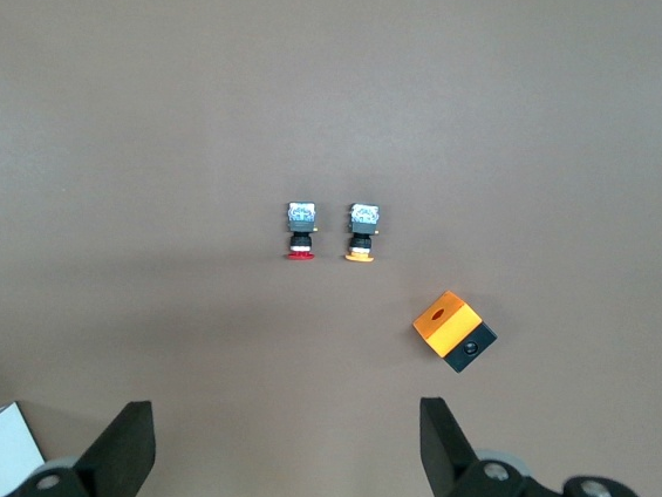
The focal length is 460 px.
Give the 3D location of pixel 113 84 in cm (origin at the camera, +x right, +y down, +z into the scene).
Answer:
(-29.0, -21.8, 58.8)

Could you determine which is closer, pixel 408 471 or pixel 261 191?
pixel 261 191

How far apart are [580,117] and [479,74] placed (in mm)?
155

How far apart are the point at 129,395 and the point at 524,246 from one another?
2.002 ft

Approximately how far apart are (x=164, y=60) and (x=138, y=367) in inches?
16.89

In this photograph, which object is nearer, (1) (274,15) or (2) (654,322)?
(1) (274,15)

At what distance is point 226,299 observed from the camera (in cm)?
64.0

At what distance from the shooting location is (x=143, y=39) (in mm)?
581

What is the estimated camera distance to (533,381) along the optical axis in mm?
687

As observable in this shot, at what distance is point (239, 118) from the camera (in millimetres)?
605

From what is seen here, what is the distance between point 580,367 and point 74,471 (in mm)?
734

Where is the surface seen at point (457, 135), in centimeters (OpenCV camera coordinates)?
(17.3, -15.6, 62.6)

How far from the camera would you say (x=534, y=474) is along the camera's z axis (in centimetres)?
71.0

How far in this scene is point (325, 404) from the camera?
67.3cm

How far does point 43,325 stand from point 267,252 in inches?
13.21

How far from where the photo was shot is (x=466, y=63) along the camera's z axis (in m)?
0.612

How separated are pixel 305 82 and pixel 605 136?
0.424 metres

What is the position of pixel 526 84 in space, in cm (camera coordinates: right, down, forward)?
(26.7, -22.3, 62.1)

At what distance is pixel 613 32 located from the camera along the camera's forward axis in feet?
2.024

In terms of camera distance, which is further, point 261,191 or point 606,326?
point 606,326

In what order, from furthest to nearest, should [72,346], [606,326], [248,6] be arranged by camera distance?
1. [606,326]
2. [72,346]
3. [248,6]

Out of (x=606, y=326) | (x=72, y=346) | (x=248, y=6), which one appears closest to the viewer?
(x=248, y=6)

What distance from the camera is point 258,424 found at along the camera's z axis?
671 mm
